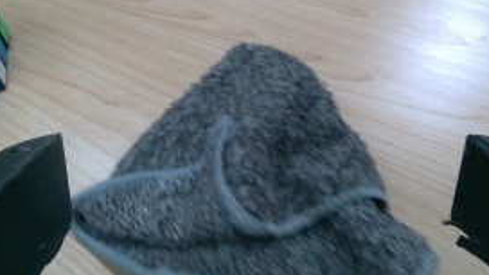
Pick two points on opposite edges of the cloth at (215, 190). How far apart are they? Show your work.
Real size ≈ 13.1 cm
Edge pixels: (83, 190), (385, 190)
Apparent size = 385 - 83 = 302 px
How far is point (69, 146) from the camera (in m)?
0.21
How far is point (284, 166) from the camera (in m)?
0.16
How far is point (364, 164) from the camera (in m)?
0.18
